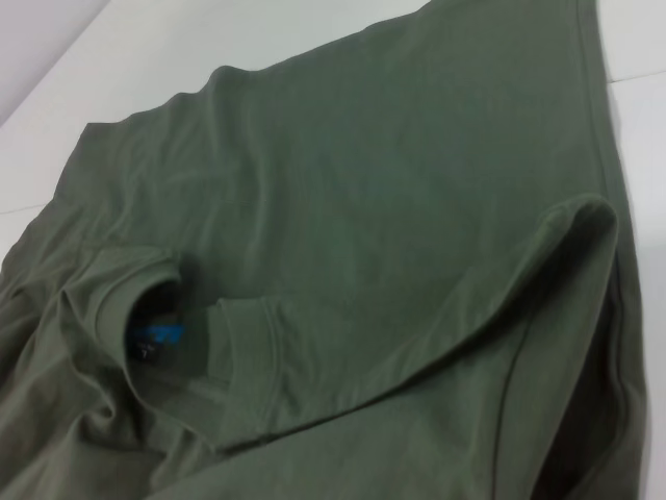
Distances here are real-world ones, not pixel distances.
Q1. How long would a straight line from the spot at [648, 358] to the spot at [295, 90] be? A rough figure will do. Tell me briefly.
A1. Around 376mm, point to point.

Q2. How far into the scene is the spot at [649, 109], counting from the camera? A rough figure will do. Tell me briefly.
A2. I'd say 317mm.

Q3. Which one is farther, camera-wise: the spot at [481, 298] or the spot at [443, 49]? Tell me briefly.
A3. The spot at [443, 49] is the farther one.

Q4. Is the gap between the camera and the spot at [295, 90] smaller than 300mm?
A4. No

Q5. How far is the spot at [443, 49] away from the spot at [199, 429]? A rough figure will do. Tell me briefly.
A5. The distance is about 308mm.

